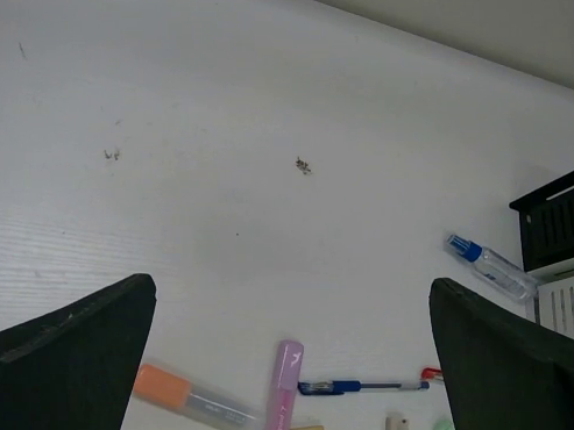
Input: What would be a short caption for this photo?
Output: Gripper above stationery on a white table
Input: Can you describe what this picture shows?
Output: Two dark gripper fingers reach over a scuffed white tabletop with a blue pen, a pinkish-purple stick-shaped item, an orange-capped clear item and a blue-capped clear tube near the edges.
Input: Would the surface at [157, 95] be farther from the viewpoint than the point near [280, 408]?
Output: Yes.
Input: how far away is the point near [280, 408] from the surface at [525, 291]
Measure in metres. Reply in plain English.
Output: About 0.344 m.
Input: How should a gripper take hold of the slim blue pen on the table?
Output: Pinch it gently across its middle
